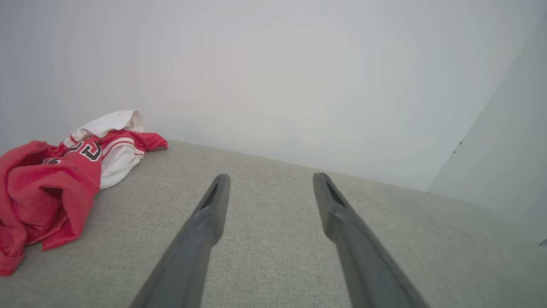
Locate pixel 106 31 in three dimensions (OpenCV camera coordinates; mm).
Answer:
(-362, -255, 438)

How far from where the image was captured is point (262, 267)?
0.221 m

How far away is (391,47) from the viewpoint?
0.455 meters

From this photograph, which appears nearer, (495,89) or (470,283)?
(470,283)

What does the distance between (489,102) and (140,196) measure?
772mm

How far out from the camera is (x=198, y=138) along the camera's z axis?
55.5 centimetres

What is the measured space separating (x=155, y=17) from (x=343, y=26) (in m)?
0.405

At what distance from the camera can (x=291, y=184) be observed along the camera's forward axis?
348 millimetres

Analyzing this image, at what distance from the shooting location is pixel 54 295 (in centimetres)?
16.5

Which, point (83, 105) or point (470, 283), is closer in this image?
point (470, 283)

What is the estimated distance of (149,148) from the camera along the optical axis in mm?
354

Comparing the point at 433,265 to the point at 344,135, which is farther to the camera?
the point at 344,135

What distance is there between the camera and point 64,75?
1.534 feet

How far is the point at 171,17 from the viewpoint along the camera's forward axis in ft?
1.451

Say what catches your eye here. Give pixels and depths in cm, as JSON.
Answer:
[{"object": "garment", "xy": [56, 179], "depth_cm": 18.6}]

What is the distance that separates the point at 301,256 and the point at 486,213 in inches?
17.70

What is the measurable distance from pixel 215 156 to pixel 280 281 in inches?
9.38

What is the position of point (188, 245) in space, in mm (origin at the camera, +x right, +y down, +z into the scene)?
(-26, 31, 65)
